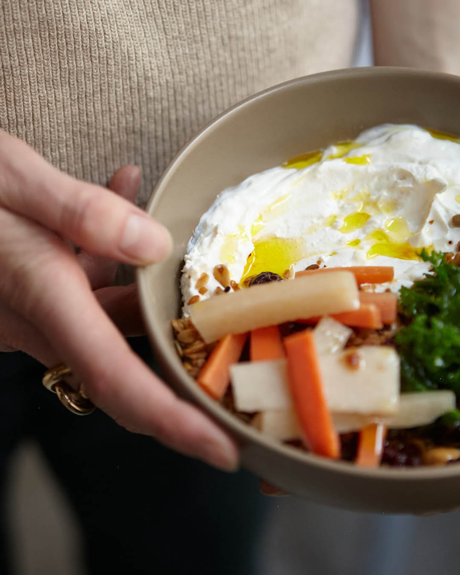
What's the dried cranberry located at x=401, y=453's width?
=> ~7mm
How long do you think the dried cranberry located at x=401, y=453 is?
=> ~11mm
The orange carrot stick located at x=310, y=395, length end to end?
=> ~35mm
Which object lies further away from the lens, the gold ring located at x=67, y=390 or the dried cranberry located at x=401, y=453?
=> The gold ring
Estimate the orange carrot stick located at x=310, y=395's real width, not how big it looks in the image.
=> ~9mm
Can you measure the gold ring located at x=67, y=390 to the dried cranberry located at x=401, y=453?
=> ~119mm
